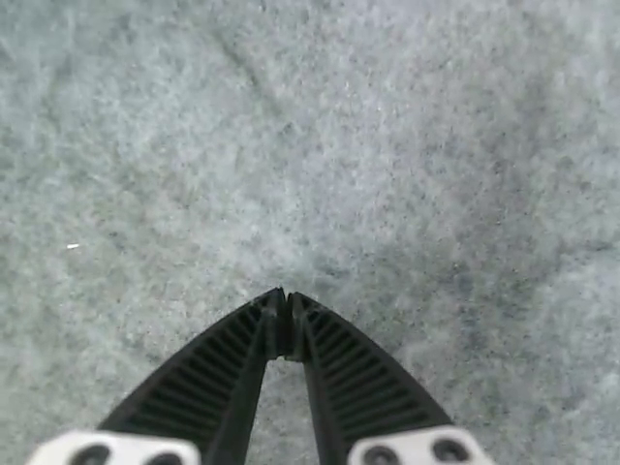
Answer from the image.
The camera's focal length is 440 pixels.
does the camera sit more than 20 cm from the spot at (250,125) no
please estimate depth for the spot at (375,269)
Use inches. 5.3 in
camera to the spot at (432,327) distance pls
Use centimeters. 13.9 cm
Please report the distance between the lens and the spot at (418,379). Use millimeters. 140 mm
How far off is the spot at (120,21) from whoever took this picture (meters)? 0.113 m
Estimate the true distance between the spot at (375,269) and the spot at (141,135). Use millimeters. 76 mm
